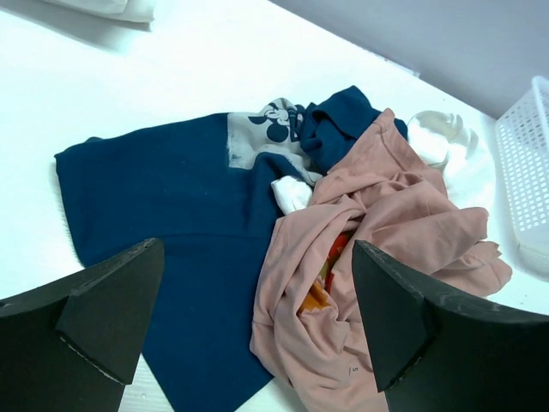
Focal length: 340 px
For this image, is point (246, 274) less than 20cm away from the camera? No
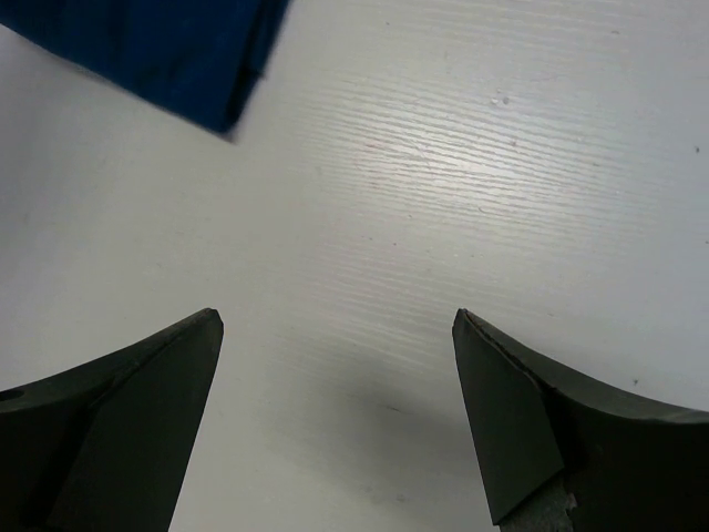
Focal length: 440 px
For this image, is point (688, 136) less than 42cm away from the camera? Yes
